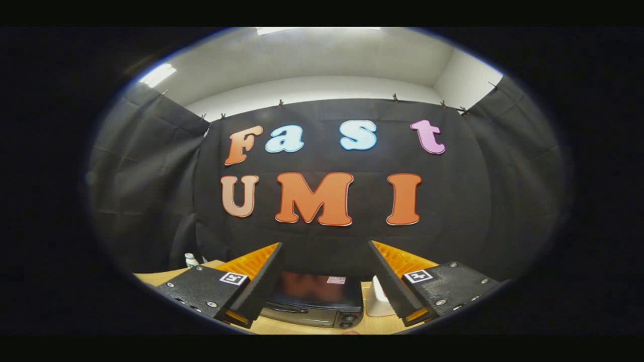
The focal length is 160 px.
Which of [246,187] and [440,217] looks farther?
[246,187]

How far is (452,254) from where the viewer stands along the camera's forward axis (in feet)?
1.961

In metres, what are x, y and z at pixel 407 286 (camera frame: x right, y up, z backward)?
(0.048, -0.068, -0.072)

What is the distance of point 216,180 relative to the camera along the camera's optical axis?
947 millimetres

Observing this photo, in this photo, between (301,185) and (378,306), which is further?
(301,185)

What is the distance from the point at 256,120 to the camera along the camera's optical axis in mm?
967

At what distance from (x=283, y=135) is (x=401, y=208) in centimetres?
77.5

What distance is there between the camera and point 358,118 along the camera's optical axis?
2.702ft

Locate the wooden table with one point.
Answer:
[156,275]

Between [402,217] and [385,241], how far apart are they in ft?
0.472

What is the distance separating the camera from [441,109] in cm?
73.7

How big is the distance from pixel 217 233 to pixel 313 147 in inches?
34.93

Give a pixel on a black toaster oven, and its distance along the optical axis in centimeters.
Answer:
[314, 297], 42.0 centimeters

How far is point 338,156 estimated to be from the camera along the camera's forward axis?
801 mm

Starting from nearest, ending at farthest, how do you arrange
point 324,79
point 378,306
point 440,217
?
point 378,306
point 440,217
point 324,79

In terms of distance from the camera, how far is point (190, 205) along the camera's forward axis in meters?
0.927

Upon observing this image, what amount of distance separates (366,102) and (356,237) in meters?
0.858

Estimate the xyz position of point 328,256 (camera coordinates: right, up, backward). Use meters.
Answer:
(0.008, -0.380, -0.727)

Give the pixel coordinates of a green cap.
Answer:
(190, 260)

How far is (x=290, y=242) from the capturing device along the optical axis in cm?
77.6
